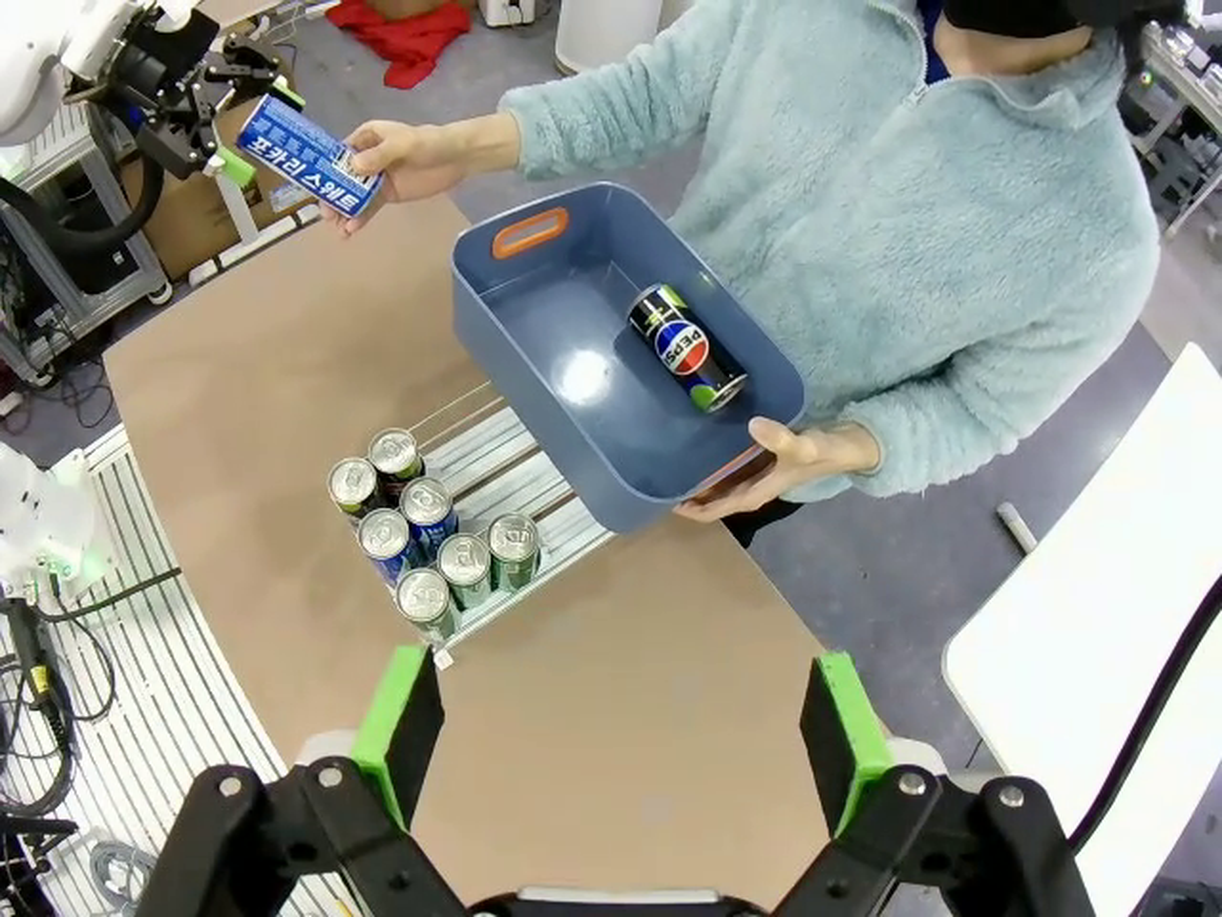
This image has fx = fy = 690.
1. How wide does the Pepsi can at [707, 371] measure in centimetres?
About 4.6 centimeters.
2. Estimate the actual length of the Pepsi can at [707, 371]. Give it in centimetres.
It measures roughly 12.4 centimeters.
